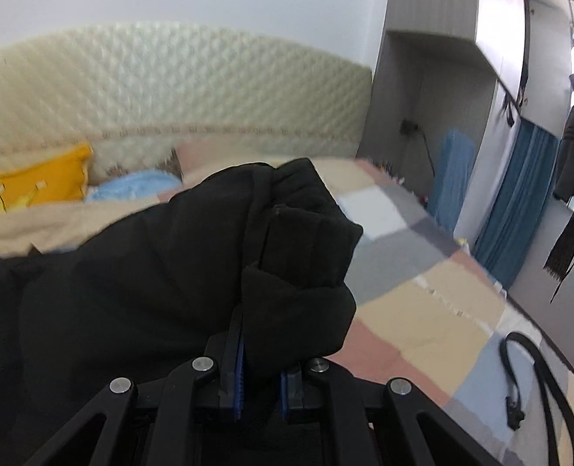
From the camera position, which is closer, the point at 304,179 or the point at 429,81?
the point at 304,179

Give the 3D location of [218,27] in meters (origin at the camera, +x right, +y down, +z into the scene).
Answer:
(-0.193, -0.648, 0.640)

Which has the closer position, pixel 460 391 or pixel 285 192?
pixel 285 192

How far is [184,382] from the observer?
0.063m

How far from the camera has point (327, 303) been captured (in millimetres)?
88

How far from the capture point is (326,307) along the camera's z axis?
88 millimetres

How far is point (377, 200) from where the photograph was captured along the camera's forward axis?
772 millimetres

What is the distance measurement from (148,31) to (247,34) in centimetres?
31.2

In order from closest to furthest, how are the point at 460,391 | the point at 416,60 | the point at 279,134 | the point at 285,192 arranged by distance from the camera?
the point at 285,192, the point at 460,391, the point at 279,134, the point at 416,60

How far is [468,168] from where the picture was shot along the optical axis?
37.32 inches

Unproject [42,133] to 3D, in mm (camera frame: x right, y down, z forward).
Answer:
(-711, -309, 507)

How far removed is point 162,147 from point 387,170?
1.102 meters

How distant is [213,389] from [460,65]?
4.976ft

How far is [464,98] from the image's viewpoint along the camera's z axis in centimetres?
97.5

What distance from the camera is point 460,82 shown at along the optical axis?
961 millimetres

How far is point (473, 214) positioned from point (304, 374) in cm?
156.2

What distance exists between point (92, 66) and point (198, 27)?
339 millimetres

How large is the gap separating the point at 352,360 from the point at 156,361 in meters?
0.311

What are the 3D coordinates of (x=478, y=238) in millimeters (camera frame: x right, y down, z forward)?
(1313, 27, 1501)

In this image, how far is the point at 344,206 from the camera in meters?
0.719

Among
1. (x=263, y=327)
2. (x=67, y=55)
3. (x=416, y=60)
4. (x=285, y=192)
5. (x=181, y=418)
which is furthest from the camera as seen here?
(x=416, y=60)

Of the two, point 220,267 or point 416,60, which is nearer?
point 220,267

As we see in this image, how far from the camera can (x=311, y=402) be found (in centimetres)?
6.6
